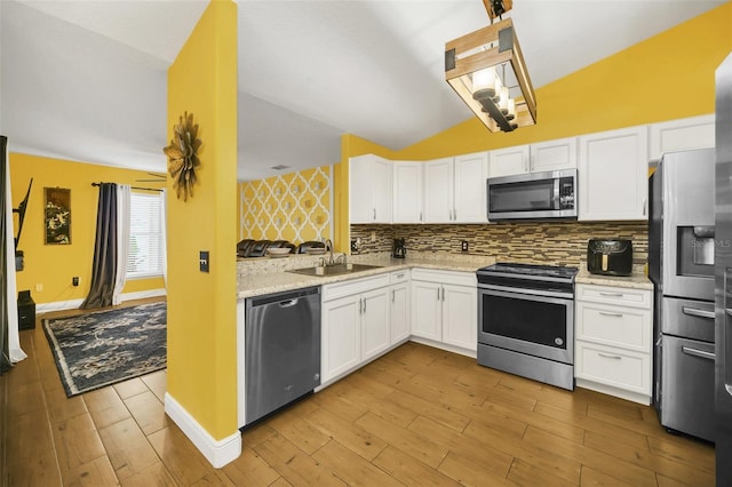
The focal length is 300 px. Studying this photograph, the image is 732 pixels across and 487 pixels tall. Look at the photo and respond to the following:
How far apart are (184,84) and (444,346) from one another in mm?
3128

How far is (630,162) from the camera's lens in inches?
93.4

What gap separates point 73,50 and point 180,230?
1323mm

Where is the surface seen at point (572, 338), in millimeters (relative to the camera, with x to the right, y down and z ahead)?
(1624, 751, 2375)

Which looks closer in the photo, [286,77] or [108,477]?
[108,477]

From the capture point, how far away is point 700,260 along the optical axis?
1773mm

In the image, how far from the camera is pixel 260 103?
111 inches

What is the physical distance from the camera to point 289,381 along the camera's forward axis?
2076mm

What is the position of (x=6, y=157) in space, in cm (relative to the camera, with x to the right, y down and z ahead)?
(-321, -77, 269)

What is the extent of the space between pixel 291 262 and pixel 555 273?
230cm

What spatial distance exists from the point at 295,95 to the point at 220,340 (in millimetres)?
2136

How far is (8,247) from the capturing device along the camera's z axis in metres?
2.70

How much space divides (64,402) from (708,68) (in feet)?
17.9

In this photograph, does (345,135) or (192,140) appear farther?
(345,135)

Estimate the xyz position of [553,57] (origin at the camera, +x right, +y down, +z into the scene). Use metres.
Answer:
(1.62, -1.61, 2.61)

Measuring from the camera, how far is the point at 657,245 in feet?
6.81

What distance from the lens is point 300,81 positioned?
2496mm

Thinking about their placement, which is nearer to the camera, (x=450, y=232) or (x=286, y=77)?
(x=286, y=77)

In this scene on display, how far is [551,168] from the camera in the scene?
2.69 m

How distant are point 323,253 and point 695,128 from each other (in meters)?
3.16

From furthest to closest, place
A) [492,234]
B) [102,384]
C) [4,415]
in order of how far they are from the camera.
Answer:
1. [492,234]
2. [102,384]
3. [4,415]

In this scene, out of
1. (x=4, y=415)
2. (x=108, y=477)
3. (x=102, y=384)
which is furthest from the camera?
(x=102, y=384)

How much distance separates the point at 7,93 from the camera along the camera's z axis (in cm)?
246
